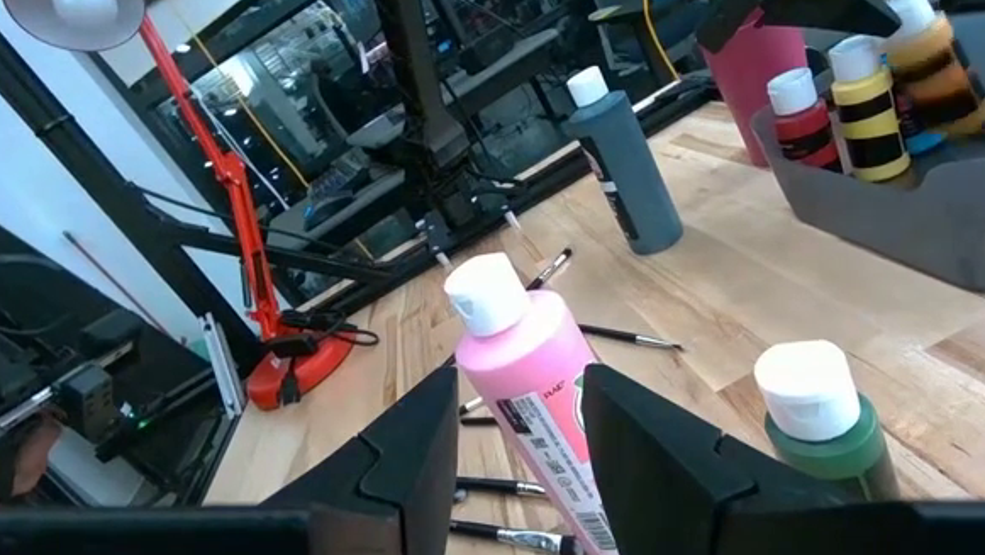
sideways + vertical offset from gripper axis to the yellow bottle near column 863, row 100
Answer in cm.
Right: 25.5cm, up: 4.7cm.
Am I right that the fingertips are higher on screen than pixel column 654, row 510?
Yes.
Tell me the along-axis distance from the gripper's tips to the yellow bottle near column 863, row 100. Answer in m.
0.300m.
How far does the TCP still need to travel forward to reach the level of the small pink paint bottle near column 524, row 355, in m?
0.084m.
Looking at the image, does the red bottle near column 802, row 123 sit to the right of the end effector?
Yes.
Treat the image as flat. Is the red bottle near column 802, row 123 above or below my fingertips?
Above.
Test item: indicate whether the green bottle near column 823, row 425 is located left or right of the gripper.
Right.
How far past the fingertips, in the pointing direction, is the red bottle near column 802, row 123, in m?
0.303m.
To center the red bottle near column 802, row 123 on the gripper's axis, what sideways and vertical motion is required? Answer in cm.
Right: 21.8cm, up: 3.2cm.
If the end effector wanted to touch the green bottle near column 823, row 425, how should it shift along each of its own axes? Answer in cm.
Right: 9.6cm, down: 4.2cm, forward: 4.7cm.
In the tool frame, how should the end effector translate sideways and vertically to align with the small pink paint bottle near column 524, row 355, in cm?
Right: 0.7cm, down: 3.7cm.
